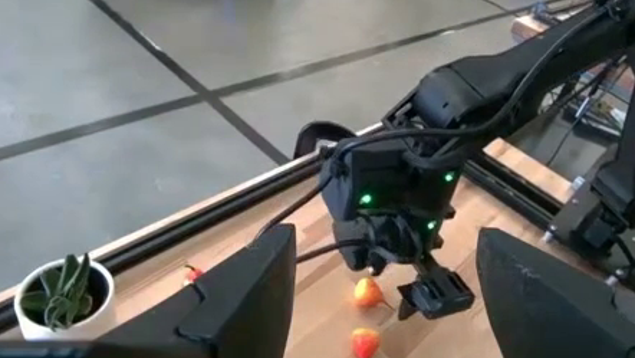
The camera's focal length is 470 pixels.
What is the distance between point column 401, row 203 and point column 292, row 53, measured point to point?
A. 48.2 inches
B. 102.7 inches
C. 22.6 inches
B. 102.7 inches

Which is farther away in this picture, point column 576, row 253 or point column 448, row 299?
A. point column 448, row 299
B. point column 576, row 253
B. point column 576, row 253

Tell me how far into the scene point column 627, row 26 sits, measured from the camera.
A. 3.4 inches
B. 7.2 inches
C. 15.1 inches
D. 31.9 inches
C. 15.1 inches

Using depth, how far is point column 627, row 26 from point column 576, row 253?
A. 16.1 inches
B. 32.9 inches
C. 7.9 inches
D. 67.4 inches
A. 16.1 inches

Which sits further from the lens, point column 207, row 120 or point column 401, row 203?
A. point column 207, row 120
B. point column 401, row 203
A. point column 207, row 120

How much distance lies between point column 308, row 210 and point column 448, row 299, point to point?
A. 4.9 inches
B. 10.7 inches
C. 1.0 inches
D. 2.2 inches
B. 10.7 inches

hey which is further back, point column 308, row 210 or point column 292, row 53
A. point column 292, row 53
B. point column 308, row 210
A. point column 292, row 53

